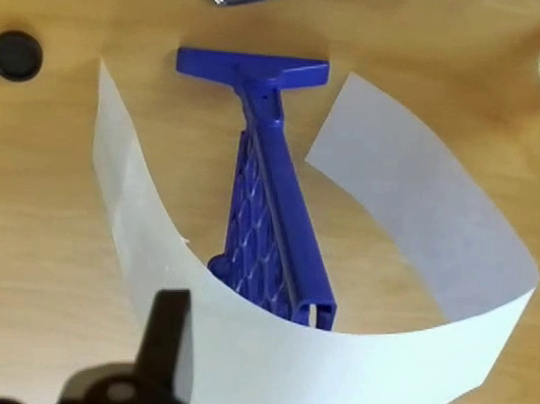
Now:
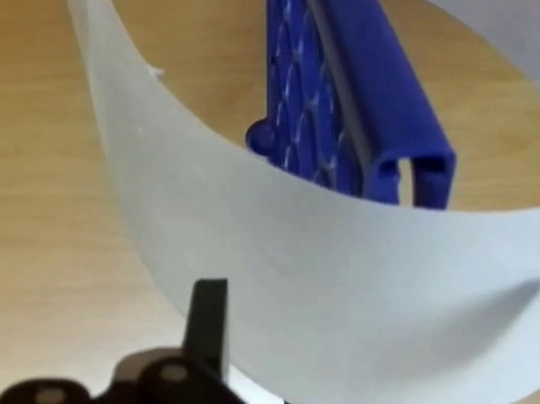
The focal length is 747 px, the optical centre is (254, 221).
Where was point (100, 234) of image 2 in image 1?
[80, 324]
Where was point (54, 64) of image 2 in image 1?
[73, 197]
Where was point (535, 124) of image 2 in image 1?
[413, 275]
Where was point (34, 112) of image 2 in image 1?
[50, 228]
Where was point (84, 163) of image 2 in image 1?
[79, 269]
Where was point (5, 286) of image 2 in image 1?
out of view
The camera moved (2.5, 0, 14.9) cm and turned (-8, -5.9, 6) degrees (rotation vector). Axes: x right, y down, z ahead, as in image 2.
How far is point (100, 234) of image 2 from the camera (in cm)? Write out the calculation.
In image 1: (80, 324)
Lens distortion: small
Without the rotation = (80, 324) rotated by (8, 5.9, -6) degrees = (167, 231)
Parallax in x = 167 - 100 = 67 px
Pixels from centre = 167 - 254 = -87 px
Depth = (focal length * move right - pixels from centre * move ahead) / parallax = (747 * 2.5 - (-87) * 14.9) / 67 = (1867.5 - (-1296.3)) / 67 = 3163.8 / 67 = 47.2 cm
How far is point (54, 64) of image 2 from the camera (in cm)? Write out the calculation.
In image 1: (73, 197)
Lens distortion: small
Without the rotation = (73, 197) rotated by (8, 5.9, -6) degrees = (144, 108)
Parallax in x = 144 - 54 = 90 px
Pixels from centre = 144 - 254 = -110 px
Depth = (focal length * move right - pixels from centre * move ahead) / parallax = (747 * 2.5 - (-110) * 14.9) / 90 = (1867.5 - (-1639)) / 90 = 3506.5 / 90 = 39.0 cm
